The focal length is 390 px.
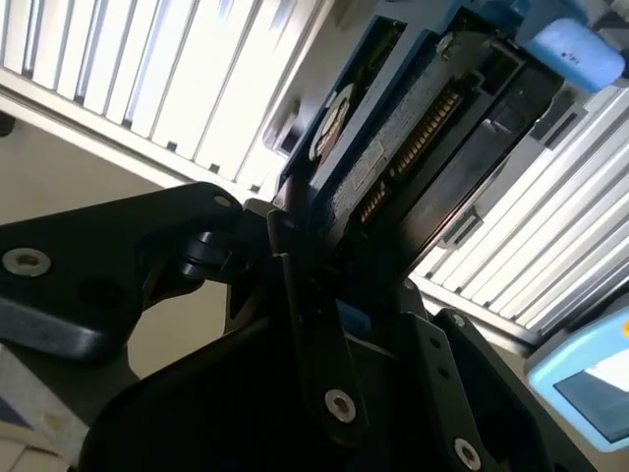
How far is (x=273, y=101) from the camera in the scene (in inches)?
12.59

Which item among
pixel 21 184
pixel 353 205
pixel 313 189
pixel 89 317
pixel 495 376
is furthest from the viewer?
pixel 21 184

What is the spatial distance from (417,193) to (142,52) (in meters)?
0.286

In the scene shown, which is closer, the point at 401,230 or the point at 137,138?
the point at 401,230

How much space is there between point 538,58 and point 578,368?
17.02 inches

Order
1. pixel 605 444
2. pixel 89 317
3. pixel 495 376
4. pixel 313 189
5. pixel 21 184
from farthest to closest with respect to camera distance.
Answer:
1. pixel 21 184
2. pixel 605 444
3. pixel 313 189
4. pixel 495 376
5. pixel 89 317

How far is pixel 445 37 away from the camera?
0.107 meters

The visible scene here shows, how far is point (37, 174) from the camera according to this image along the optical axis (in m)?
1.296

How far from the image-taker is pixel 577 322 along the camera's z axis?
1.386ft

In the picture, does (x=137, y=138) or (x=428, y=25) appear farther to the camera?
(x=137, y=138)

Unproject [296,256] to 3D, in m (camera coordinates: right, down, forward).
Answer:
(-0.004, 0.006, 0.105)

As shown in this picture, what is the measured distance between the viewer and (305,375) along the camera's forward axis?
68 millimetres

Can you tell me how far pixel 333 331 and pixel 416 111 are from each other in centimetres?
6.7

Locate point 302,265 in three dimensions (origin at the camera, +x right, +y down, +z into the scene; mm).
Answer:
(-3, 8, 101)

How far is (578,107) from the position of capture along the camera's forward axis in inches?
11.46

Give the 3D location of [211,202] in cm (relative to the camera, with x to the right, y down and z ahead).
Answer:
(-2.8, -0.9, 10.8)

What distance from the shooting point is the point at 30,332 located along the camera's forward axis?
0.061 meters

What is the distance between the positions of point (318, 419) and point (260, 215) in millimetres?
73

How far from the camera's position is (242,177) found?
0.356 m

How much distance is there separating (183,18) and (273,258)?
268 mm

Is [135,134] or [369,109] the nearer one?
[369,109]

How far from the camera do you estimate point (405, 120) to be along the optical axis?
0.370ft

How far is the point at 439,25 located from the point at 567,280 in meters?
0.385
